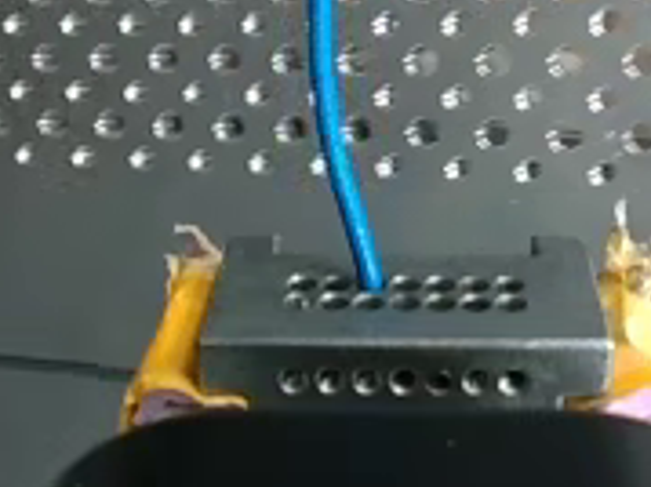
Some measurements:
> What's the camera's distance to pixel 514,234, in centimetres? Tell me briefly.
It's about 30.7 cm away.
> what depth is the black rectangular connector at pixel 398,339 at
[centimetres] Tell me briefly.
About 11.1 cm.
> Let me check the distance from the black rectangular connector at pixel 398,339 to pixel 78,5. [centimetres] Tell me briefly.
Roughly 25.7 cm.
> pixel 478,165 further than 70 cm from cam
no
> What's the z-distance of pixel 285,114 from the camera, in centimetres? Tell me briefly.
32.4 cm or so.
